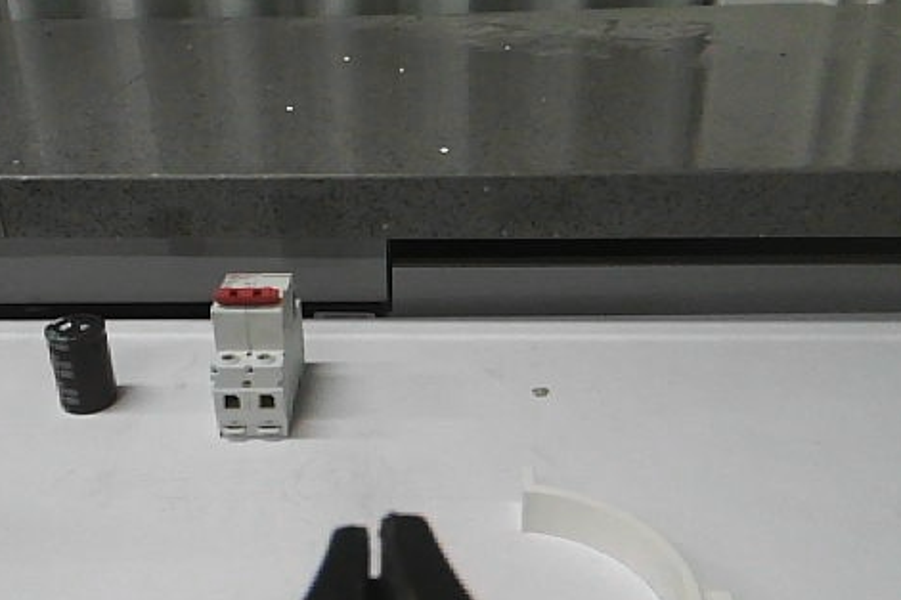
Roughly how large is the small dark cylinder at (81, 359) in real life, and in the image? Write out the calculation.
Physical size ≈ 5.1 cm
Endpoints: (72, 316), (92, 412)
Size in pixels = √((92 − 72)² + (412 − 316)²) = 98 px
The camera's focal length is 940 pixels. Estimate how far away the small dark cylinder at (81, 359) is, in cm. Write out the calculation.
Depth = focal length × physical size ÷ size in pixels = 940 × 5.1 ÷ 98 = 48.9 cm
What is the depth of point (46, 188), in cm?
55.7
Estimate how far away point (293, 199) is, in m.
0.55
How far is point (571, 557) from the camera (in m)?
0.39
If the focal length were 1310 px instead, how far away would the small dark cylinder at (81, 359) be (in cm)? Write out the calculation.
Depth = focal length × physical size ÷ size in pixels = 1310 × 5.1 ÷ 98 = 68.2 cm
